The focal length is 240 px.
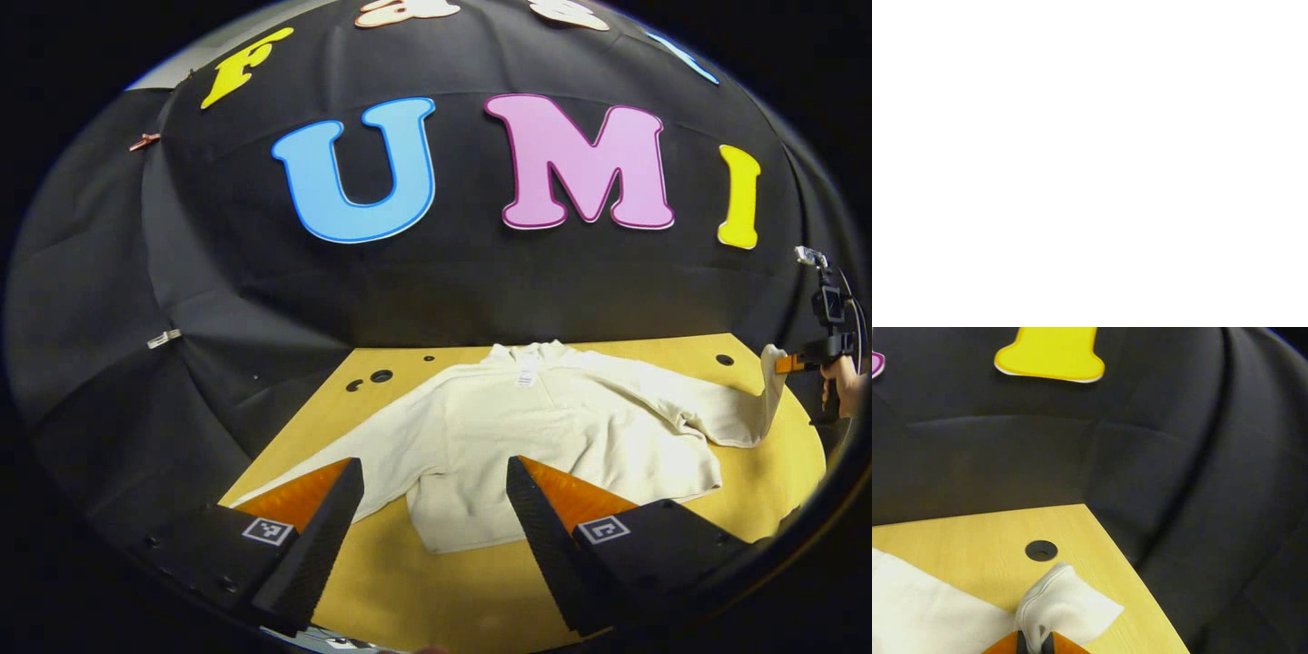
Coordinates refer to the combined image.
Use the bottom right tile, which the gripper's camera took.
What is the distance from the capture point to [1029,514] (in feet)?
1.514

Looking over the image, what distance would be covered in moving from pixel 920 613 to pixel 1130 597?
294mm

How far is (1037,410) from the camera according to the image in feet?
1.165

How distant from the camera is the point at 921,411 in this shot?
263mm

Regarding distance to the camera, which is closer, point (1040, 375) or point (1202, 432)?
point (1040, 375)

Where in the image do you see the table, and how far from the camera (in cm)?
[973, 545], 34.7 cm

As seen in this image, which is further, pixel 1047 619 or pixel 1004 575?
pixel 1004 575

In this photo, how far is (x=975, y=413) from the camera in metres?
0.311

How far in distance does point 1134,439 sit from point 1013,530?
0.315 metres

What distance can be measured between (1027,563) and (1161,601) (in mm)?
433

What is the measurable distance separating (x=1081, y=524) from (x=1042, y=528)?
8.0cm

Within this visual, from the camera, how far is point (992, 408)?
31.9cm

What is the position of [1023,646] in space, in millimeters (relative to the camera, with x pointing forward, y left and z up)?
(97, 31, -95)

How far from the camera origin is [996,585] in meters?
0.279

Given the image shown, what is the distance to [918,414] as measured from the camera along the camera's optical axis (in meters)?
0.263

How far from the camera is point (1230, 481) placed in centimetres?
45.6

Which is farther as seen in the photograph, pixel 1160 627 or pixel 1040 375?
pixel 1040 375

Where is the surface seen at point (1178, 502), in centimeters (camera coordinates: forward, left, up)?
(54.6, -21.6, -2.5)
